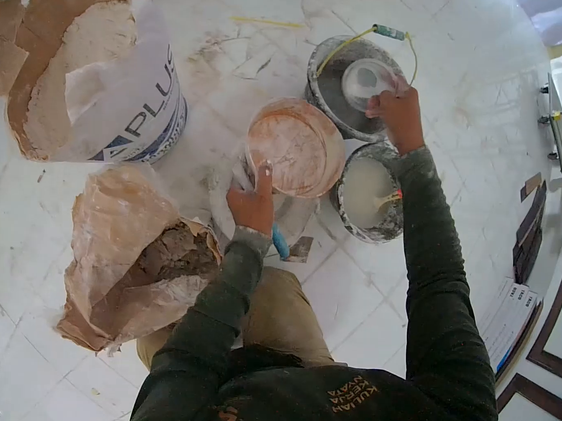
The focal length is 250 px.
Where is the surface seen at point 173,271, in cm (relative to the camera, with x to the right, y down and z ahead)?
(-28.8, 17.1, 63.2)

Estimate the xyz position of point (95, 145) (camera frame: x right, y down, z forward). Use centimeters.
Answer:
(-22.2, -7.7, 23.8)

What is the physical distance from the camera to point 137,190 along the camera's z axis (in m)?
0.432

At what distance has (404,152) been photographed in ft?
1.091

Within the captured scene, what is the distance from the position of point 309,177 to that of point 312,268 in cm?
38.7

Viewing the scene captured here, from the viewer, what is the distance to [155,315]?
437mm

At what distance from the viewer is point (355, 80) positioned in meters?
0.388

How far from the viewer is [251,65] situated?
26.30 inches

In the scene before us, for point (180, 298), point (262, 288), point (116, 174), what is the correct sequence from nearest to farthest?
point (116, 174) → point (180, 298) → point (262, 288)

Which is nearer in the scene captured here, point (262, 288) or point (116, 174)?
point (116, 174)

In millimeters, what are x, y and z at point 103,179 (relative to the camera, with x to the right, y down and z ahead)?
(-332, -56, 392)

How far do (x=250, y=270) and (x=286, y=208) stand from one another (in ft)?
1.091

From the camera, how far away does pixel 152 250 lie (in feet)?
1.978

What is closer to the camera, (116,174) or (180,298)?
(116,174)

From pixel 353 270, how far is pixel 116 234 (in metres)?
0.678

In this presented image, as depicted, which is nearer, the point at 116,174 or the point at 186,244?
the point at 116,174

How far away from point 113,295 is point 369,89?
669 mm

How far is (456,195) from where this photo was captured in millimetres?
880

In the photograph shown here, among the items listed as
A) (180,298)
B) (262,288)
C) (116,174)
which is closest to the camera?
(116,174)

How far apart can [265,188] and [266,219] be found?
0.145 ft

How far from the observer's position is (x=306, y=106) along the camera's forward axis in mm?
426

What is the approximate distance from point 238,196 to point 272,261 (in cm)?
40.3

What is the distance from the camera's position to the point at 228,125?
68.5 centimetres
